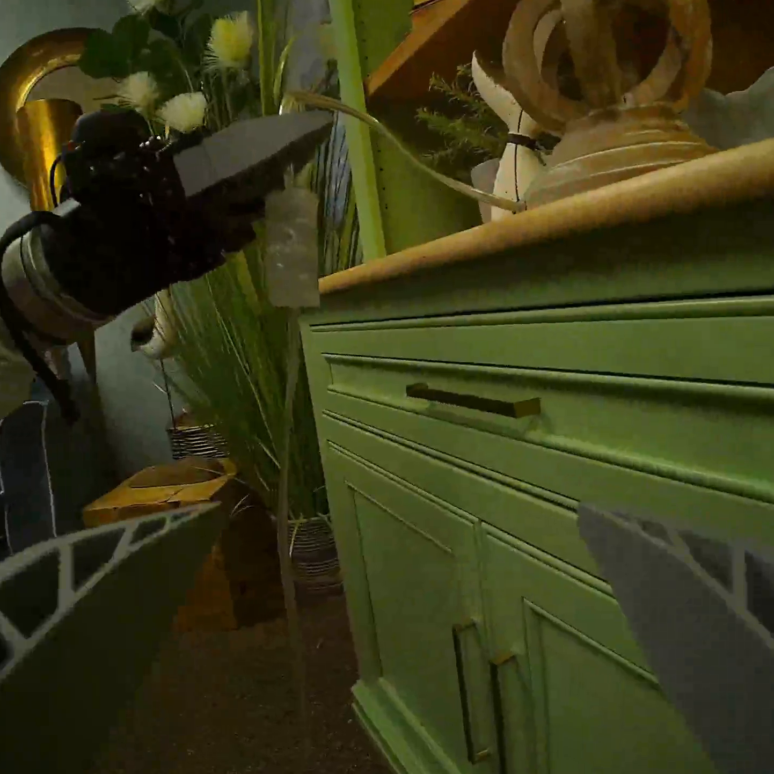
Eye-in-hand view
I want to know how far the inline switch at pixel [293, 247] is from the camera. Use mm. Close to 272 mm.
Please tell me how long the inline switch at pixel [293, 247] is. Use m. About 0.07 m.
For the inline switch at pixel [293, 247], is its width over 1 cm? Yes.
